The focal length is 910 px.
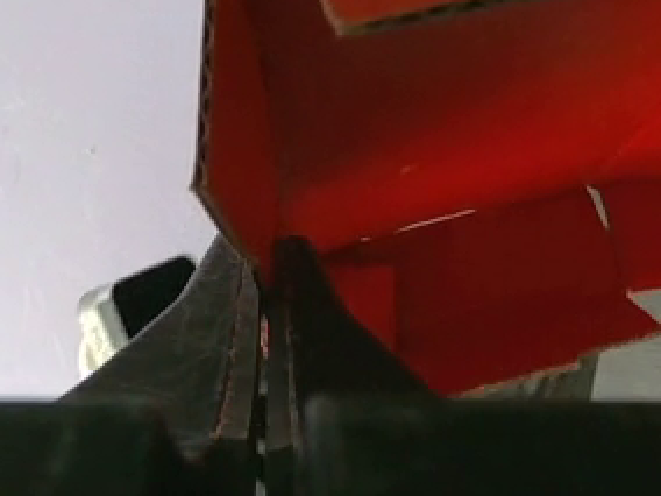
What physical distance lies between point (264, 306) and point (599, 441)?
0.259 ft

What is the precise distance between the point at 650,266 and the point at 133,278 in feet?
0.576

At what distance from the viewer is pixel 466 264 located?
0.717 ft

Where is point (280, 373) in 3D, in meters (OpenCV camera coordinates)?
(-0.005, 0.012, 0.091)

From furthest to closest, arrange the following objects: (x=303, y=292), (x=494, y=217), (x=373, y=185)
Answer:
(x=494, y=217) > (x=373, y=185) > (x=303, y=292)

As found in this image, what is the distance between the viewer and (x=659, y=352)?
1.005 feet

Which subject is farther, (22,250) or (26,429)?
(22,250)

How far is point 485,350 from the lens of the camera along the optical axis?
0.721 ft

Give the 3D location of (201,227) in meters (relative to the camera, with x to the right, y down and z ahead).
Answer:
(-0.104, -0.018, 0.732)

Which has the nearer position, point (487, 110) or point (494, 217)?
point (487, 110)

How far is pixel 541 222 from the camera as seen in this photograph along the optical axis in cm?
21.8

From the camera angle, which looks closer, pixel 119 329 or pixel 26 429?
pixel 26 429

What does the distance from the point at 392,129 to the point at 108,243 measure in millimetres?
609

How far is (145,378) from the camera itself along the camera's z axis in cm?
8.8

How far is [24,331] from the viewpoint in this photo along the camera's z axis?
721 mm

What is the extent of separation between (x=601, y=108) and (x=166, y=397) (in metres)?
0.106

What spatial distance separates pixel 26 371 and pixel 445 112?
0.644 meters

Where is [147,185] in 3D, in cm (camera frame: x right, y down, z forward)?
(-14.8, -5.1, 72.9)

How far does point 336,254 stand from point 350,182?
0.144 feet

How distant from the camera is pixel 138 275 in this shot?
0.322 metres

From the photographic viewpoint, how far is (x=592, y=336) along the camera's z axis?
21.8 cm

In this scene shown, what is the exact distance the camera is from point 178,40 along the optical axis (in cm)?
73.1

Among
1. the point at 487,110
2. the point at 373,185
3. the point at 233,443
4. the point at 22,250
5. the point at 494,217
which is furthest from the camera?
the point at 22,250
